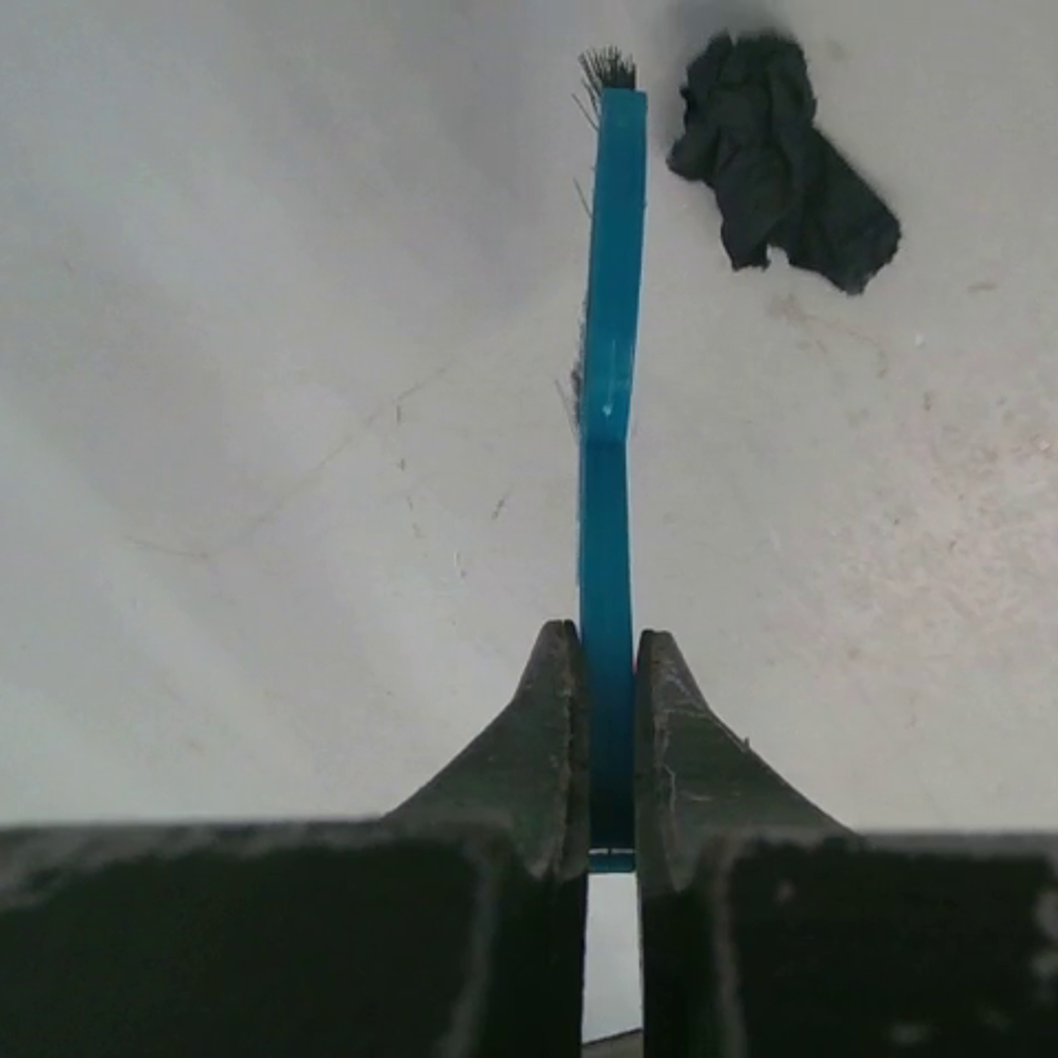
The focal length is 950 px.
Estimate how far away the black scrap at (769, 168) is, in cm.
26.1
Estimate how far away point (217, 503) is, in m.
0.364
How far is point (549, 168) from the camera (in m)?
0.282
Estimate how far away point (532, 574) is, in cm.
35.2
